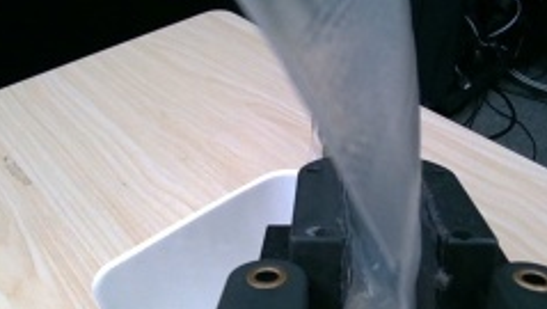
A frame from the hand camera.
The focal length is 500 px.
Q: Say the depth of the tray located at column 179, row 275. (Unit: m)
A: ~0.264 m.
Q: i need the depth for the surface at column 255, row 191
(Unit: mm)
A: ~270 mm.
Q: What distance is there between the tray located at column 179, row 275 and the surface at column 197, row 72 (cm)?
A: ~31.4 cm.
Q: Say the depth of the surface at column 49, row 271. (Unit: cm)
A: ~35.1 cm.
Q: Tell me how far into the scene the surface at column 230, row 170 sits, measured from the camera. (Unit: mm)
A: ~417 mm.
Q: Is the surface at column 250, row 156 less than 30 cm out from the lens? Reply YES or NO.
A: NO.
